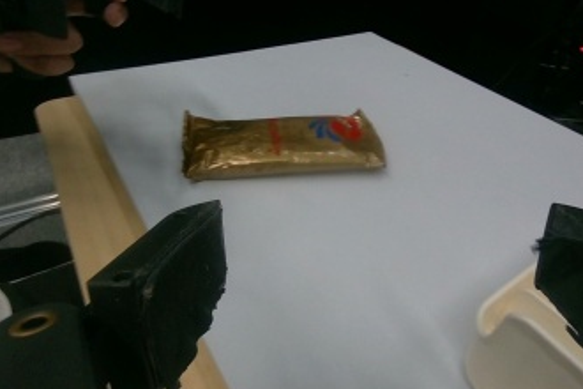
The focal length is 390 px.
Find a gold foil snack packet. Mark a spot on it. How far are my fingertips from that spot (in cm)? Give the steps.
Where the fingertips would meet: pixel (372, 227), depth ≈ 11.2 cm
Gold foil snack packet: pixel (283, 145), depth ≈ 36.7 cm
Forward = object depth − fingertip depth = 36.7 − 11.2 = 25.5 cm
Right of the fingertips ≈ -6.5 cm
Down from the fingertips ≈ -6.3 cm
Total distance = √(forward² + right² + down²) = √(25.5² + (-6.5)² + (-6.3)²) = 27.1 cm
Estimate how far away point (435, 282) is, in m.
0.29
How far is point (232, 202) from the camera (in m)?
0.34
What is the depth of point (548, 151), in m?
0.45
